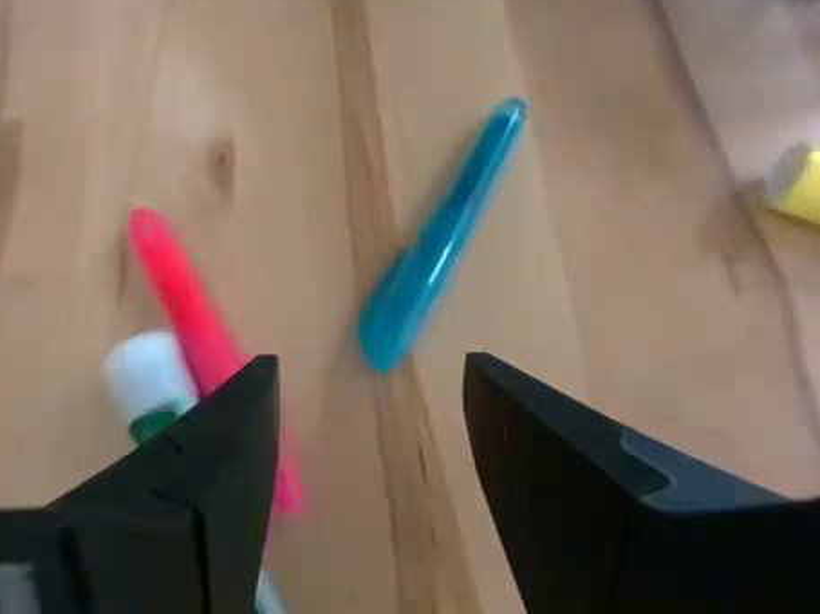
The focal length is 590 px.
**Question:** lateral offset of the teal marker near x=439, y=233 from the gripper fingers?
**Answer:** right 0.8 inches

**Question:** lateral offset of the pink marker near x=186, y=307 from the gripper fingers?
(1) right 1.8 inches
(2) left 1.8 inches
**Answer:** (2) left 1.8 inches

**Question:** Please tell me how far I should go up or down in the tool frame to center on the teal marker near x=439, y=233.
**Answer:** up 0.5 inches

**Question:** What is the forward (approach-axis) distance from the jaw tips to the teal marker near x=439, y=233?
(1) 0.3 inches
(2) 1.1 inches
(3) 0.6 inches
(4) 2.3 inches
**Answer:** (4) 2.3 inches

